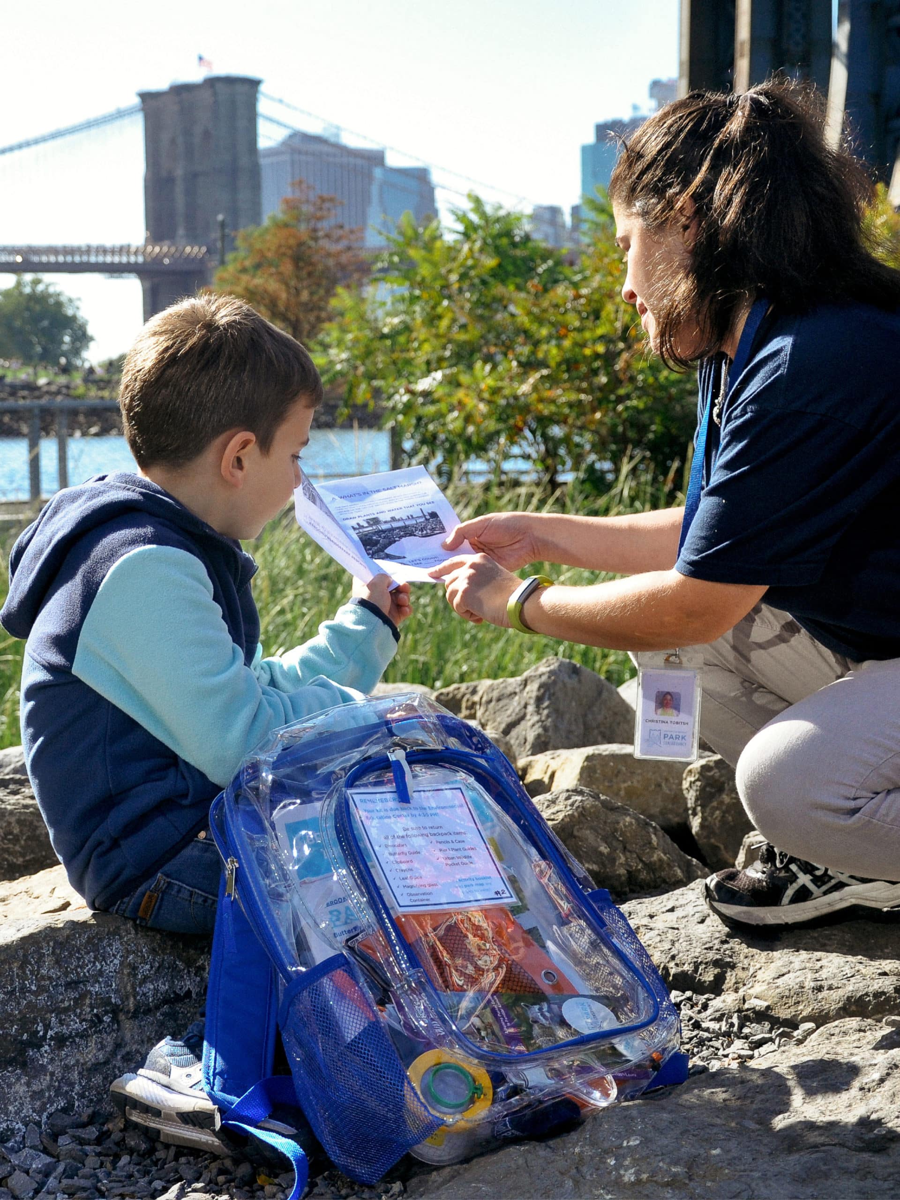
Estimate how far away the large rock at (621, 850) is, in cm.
239.5
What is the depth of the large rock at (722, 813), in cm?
261.9
